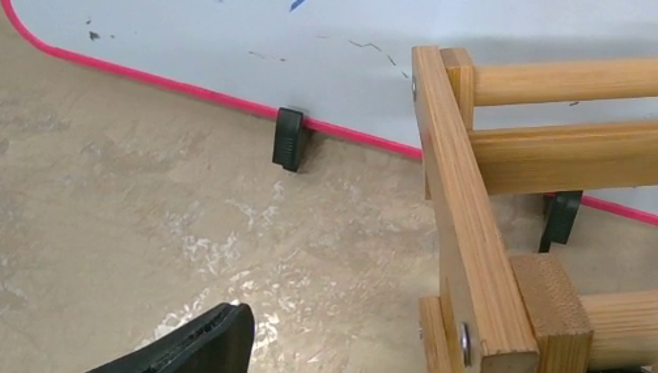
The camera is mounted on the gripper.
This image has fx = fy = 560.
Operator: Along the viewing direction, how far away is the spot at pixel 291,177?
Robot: The depth is 33.6 cm.
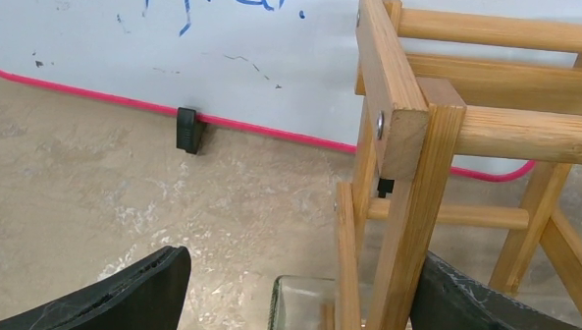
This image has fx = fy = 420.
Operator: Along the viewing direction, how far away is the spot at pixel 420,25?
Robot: The depth is 18.7 cm.
